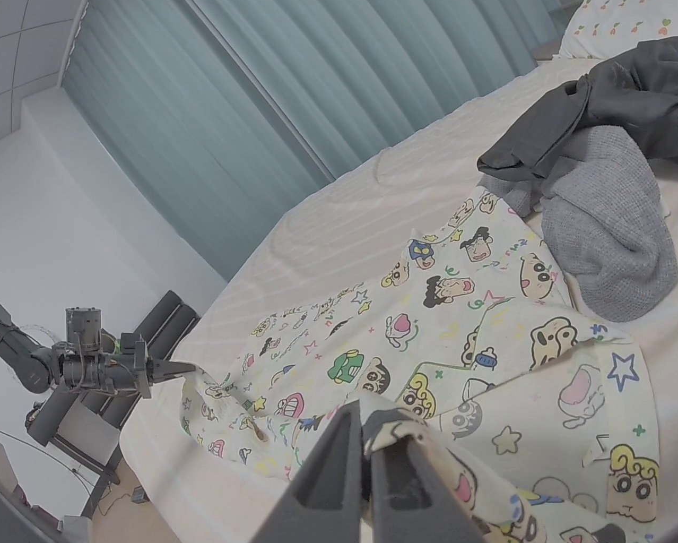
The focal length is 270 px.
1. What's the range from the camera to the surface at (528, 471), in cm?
12.8 centimeters
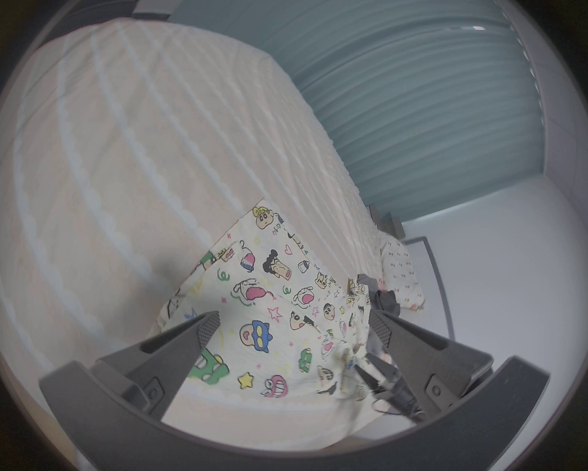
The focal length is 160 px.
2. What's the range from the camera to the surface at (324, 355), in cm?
28.9 centimeters
